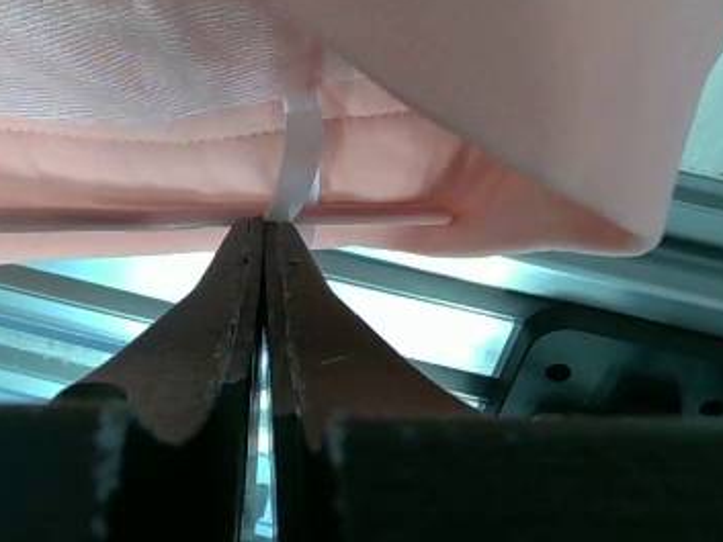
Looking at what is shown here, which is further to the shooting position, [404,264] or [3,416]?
[404,264]

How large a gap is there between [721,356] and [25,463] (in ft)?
0.69

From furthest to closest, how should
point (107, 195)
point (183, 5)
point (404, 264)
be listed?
point (404, 264), point (107, 195), point (183, 5)

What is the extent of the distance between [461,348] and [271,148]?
0.09 m

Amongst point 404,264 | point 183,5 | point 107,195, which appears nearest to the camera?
point 183,5

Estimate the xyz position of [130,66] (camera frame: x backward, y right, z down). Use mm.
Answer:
(-155, -47, -41)

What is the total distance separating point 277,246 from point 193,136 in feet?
0.18

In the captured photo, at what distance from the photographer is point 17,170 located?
17.9 centimetres

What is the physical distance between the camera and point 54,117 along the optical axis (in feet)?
0.54

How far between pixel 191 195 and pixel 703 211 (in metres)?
0.12

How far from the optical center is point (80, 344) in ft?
0.77

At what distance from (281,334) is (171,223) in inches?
3.71

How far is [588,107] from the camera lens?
0.410 ft

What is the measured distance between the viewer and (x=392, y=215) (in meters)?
0.18

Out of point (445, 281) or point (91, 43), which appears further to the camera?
point (445, 281)

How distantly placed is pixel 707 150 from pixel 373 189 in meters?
0.08

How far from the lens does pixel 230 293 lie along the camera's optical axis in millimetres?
108

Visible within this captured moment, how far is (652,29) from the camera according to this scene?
120 millimetres

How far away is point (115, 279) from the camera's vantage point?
0.22 metres

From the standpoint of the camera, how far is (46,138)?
0.571 ft

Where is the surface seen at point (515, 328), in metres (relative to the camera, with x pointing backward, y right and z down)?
(-0.222, 0.040, 0.015)

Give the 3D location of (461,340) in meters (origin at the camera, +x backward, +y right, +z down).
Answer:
(-0.226, 0.027, 0.019)
